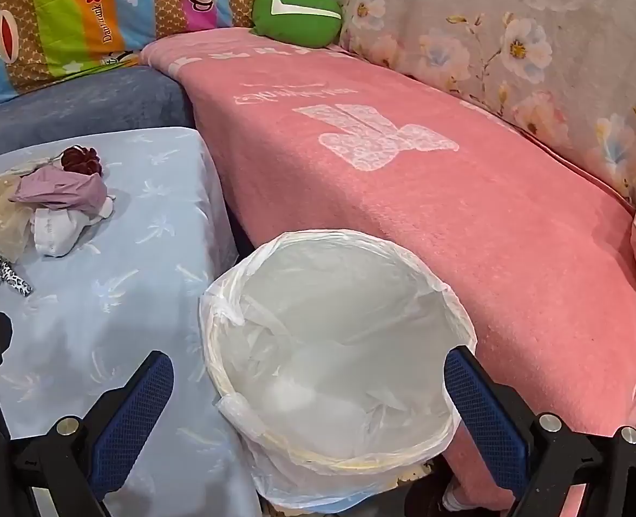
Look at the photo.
distant one of point [402, 260], point [136, 472] = Point [402, 260]
distant one of point [379, 342], point [184, 48] = Point [184, 48]
distant one of point [182, 243], point [286, 26] = Point [286, 26]
Euclidean distance point [136, 472] to point [379, 342] = 33.3 centimeters
range to point [487, 490] = 29.9 centimeters
point [184, 48] distance from point [402, 260] = 96.7 centimeters
